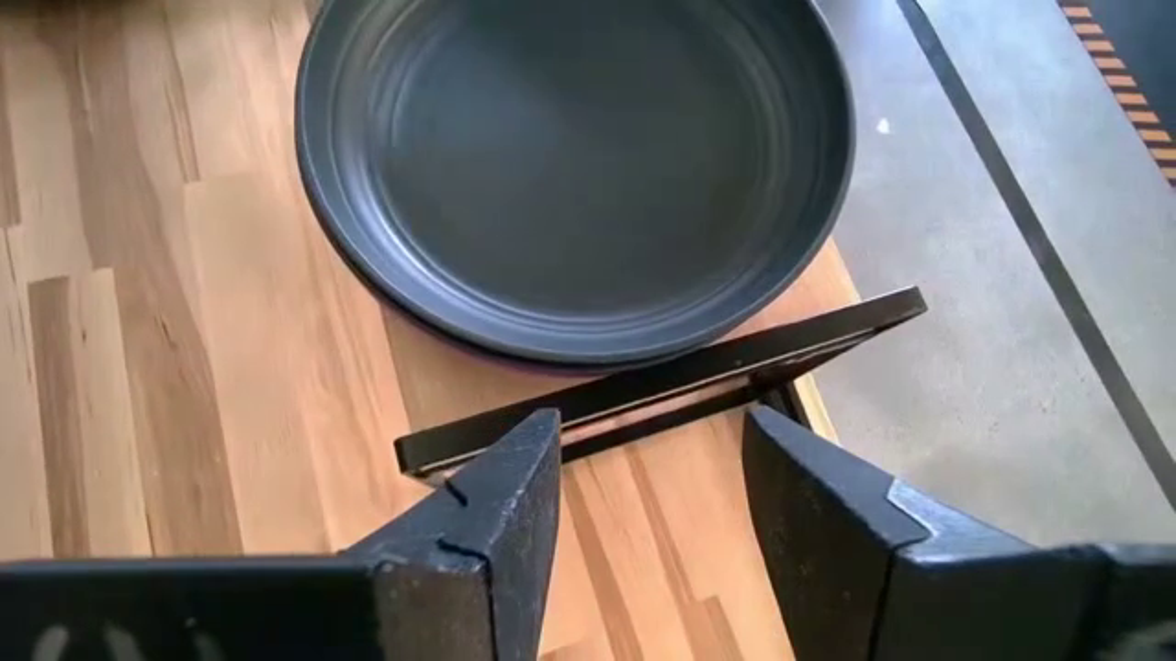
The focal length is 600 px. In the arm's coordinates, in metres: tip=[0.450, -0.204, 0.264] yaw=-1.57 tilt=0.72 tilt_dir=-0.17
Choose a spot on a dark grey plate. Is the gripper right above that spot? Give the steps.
Dark grey plate: at (577, 155)
Going straight down, the gripper lands at: (552, 512)
Error right in the image ≈ -0.007 m (as if seen from straight overhead; perspective puts the point's pixel right of the landing spot)
Error up in the image ≈ 0.120 m
Image right, in the arm's axes = (cos(yaw), sin(yaw)) = (cos(-1.57), sin(-1.57)) = (0.001, -1.000)
Image up, in the arm's axes = (-sin(yaw), cos(yaw)) = (1.000, 0.001)
Move = error right × image right + error up × image up = -0.007 × (0.001, -1.000) + 0.120 × (1.000, 0.001) = (0.120, 0.007) m
Target = tip + move = (0.450, -0.204) + (0.120, 0.007) = (0.570, -0.197) m
Distance to move = √(0.120² + 0.007²) = 0.120 m
Lined up (within 0.02 m)? 0.120 ≥ 0.02, so no
